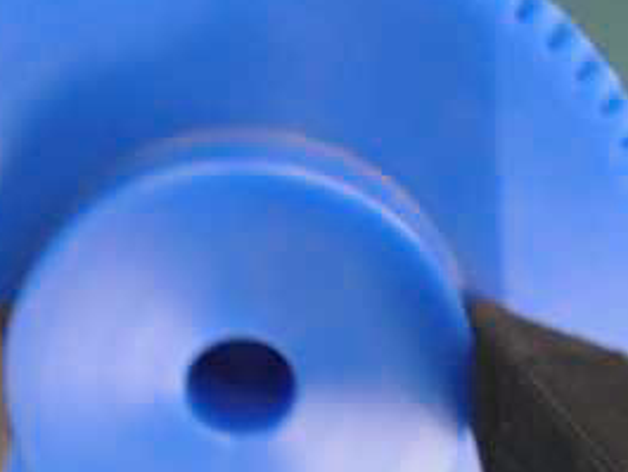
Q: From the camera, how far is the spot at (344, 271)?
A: 0.147 m
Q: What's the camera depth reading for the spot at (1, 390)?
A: 0.158 m
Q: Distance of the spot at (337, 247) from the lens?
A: 0.146 m
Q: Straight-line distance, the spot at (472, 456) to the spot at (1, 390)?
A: 0.051 m
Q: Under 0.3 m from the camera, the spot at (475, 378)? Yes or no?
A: yes
